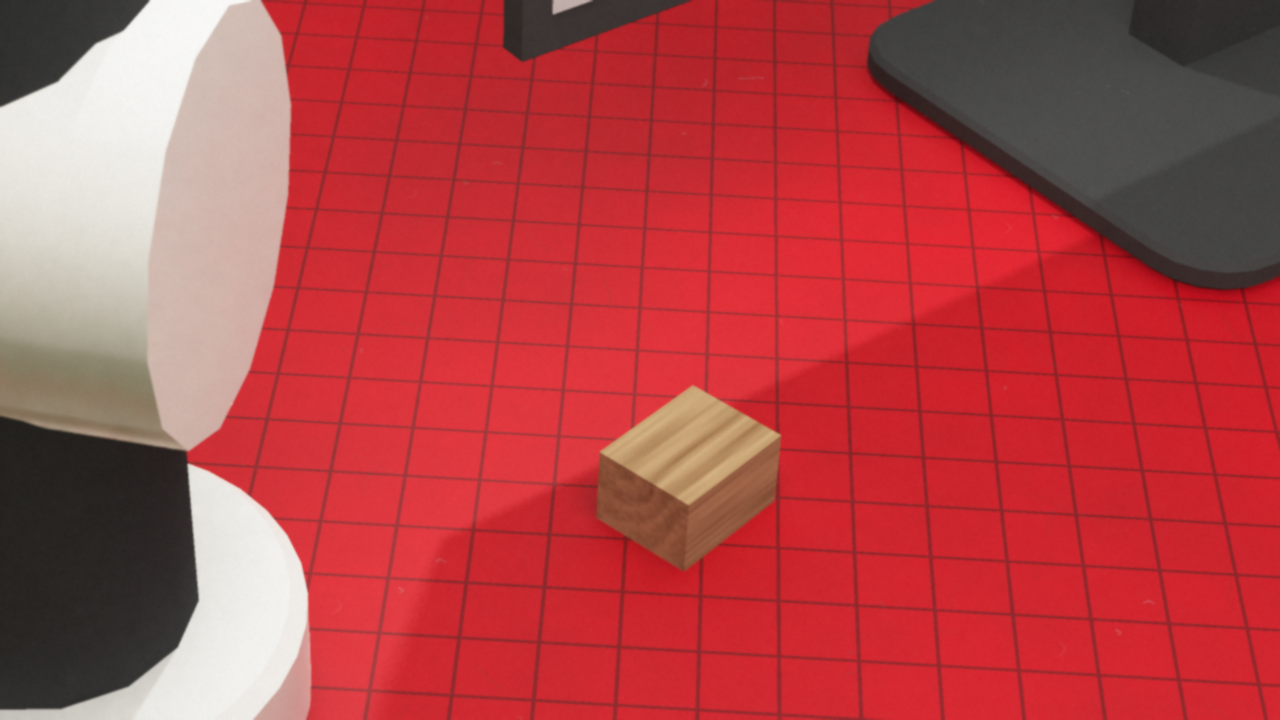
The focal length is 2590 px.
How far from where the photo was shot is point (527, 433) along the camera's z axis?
71.1 centimetres

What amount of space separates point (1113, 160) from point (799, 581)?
0.214 meters

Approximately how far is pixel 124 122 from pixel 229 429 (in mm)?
234

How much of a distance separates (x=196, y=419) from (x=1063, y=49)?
424 mm

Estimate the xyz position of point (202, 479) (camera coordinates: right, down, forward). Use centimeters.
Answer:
(-10.7, 2.9, 63.7)

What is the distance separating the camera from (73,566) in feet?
1.814

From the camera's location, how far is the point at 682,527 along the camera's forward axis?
66.2cm

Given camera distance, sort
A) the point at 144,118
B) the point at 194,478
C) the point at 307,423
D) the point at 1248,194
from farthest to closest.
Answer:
the point at 1248,194, the point at 307,423, the point at 194,478, the point at 144,118

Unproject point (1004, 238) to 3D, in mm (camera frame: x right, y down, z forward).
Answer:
(111, -37, 793)

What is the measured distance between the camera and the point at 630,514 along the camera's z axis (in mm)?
674

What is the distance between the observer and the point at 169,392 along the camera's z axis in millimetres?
505

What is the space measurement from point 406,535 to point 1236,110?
32.6 cm

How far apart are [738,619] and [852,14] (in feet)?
0.996

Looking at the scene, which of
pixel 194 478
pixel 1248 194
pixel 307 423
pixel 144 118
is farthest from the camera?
pixel 1248 194

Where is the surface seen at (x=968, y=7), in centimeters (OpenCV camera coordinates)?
(11.2, -12.0, 88.1)

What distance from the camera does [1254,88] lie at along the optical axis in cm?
84.9

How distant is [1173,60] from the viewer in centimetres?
86.0

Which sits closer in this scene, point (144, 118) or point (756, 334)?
point (144, 118)

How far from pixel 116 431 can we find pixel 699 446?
19.8 centimetres

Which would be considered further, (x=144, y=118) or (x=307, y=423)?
(x=307, y=423)

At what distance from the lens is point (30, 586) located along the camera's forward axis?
55.2cm

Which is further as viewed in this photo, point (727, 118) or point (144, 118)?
point (727, 118)

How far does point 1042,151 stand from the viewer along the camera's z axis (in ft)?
2.670
